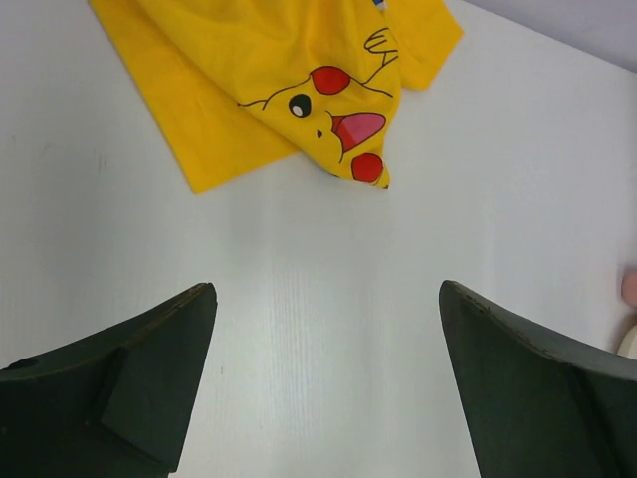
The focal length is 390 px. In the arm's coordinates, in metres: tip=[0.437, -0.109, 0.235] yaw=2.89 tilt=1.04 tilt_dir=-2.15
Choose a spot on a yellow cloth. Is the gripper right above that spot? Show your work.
Yellow cloth: at (246, 82)
Going straight down, the gripper lands at: (212, 281)
Gap right in the image ≈ 0.013 m
Gap up in the image ≈ 0.160 m
Image right, in the arm's axes = (cos(yaw), sin(yaw)) = (cos(2.89), sin(2.89)) = (-0.969, 0.249)
Image up, in the arm's axes = (-sin(yaw), cos(yaw)) = (-0.249, -0.969)
Move = gap right × image right + gap up × image up = 0.013 × (-0.969, 0.249) + 0.160 × (-0.249, -0.969) = (-0.052, -0.152) m
Target = tip + move = (0.437, -0.109) + (-0.052, -0.152) = (0.385, -0.261) m
Length of the move = √((-0.052)² + (-0.152)²) = 0.161 m
Lined up (within 0.02 m)? 0.161 ≥ 0.02, so no
